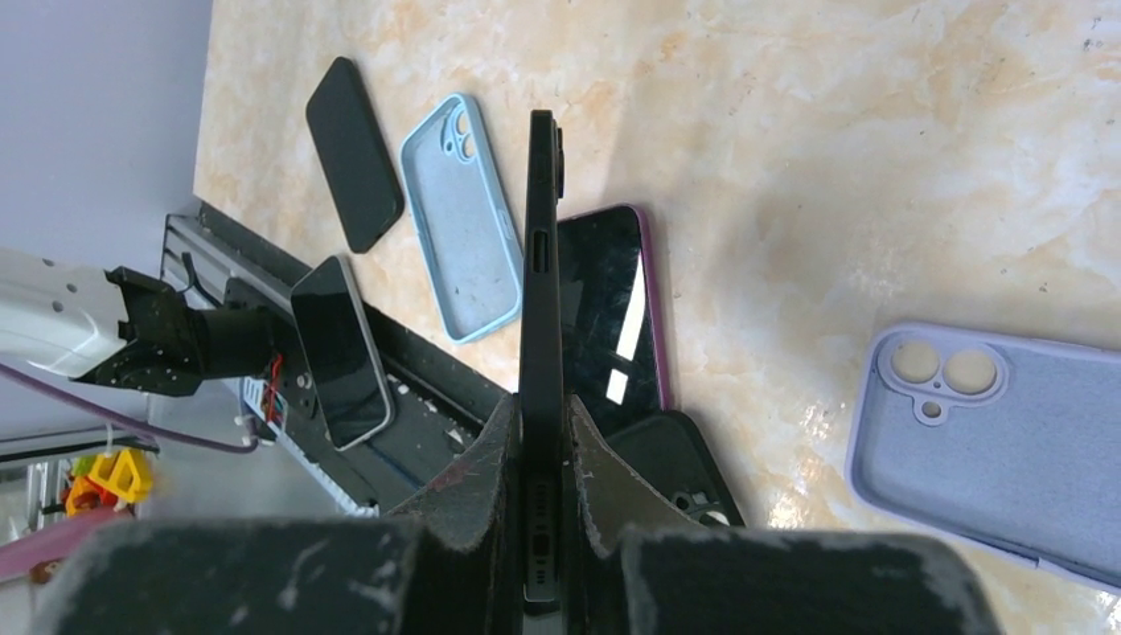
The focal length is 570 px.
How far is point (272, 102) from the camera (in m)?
0.535
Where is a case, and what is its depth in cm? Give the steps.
Location: (990, 466)
Endpoints: (979, 544), (1015, 338)
Size in pixels = sqrt((1015 - 979)^2 + (544 - 338)^2) = 209 px
Actual size ≈ 7.5 cm
Distance from the camera = focal length * actual size / size in pixels = 570 * 7.5 / 209 = 20.5 cm
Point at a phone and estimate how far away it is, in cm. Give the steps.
Location: (328, 310)
Endpoints: (314, 269), (367, 439)
Size in pixels = sqrt((367 - 314)^2 + (439 - 269)^2) = 178 px
Actual size ≈ 14.8 cm
Distance from the camera = focal length * actual size / size in pixels = 570 * 14.8 / 178 = 47.4 cm
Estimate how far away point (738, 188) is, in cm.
26.2
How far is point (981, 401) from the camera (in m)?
0.204
